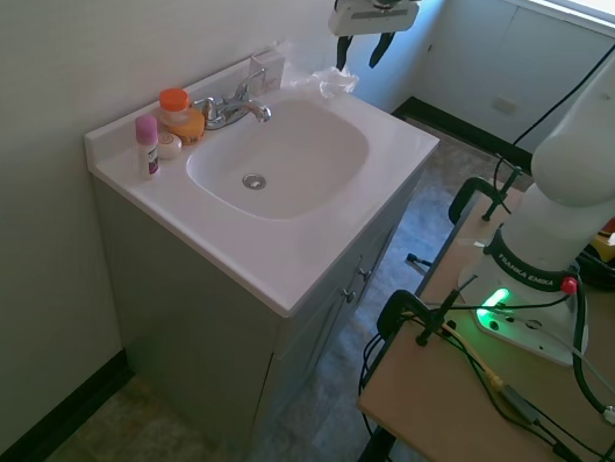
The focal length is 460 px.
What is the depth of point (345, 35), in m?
0.96
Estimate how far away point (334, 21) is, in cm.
92.7
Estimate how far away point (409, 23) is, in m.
1.00
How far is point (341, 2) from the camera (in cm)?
90.4
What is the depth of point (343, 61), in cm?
101.7
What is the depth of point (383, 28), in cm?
97.8
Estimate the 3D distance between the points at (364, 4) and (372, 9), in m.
0.03
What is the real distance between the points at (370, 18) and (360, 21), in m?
0.02
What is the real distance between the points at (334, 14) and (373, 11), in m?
0.08
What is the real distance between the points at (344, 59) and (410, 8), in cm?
16.9
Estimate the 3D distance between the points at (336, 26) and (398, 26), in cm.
15.7
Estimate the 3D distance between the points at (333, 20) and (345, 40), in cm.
6.1
